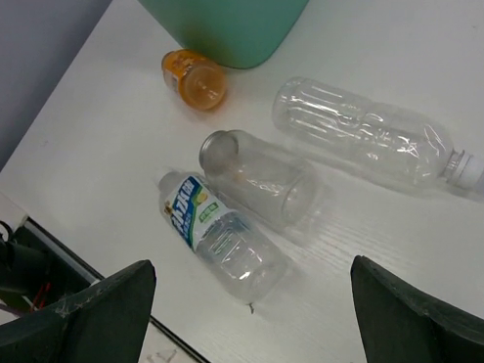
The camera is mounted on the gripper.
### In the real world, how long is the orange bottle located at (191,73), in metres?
Approx. 0.091 metres

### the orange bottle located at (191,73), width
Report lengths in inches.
Approx. 2.3 inches

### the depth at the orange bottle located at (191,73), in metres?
Approx. 0.468 metres

